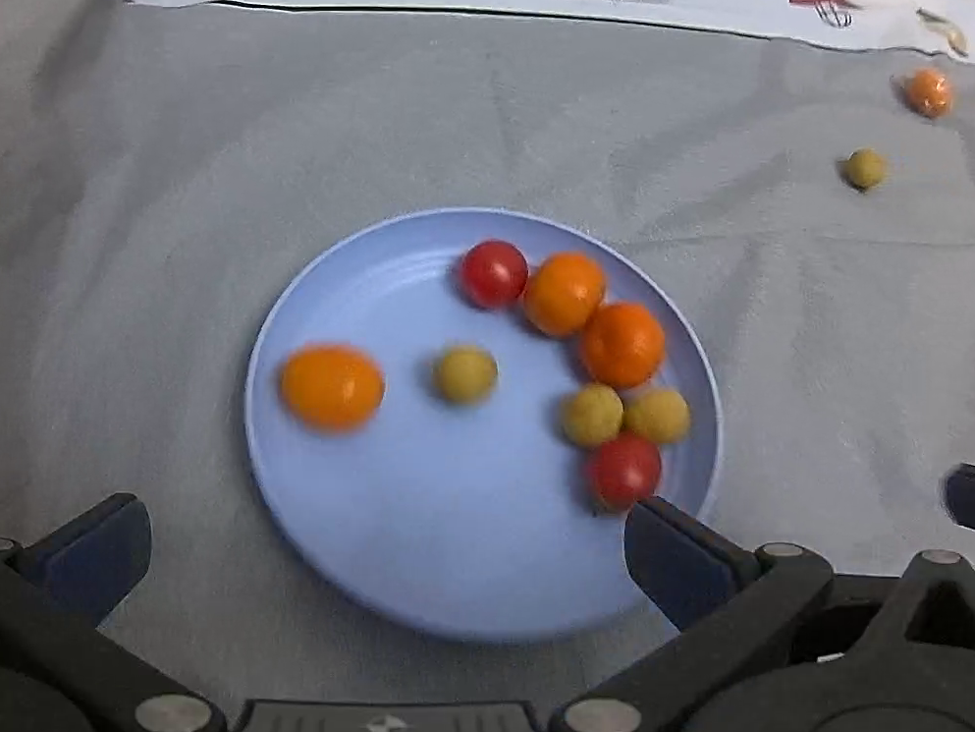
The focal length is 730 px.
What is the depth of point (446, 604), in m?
0.258
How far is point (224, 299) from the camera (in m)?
0.341
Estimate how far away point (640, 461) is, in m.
0.277
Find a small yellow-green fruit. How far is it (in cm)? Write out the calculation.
Position in the image: (466, 375)
Edge pixels: (432, 375), (498, 375)
Size in pixels = 498 - 432 = 66 px
Physical size: about 2.7 cm
Distance = focal length * physical size / size in pixels = 730 * 2.7 / 66 = 29.9 cm
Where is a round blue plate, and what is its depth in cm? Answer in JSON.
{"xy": [463, 553], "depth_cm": 27.2}
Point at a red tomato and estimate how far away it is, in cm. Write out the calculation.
Position in the image: (493, 274)
Edge pixels: (457, 275), (528, 275)
Size in pixels = 528 - 457 = 71 px
Physical size: about 3.3 cm
Distance = focal length * physical size / size in pixels = 730 * 3.3 / 71 = 33.9 cm
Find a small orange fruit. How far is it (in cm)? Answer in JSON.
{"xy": [929, 92], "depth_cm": 42.5}
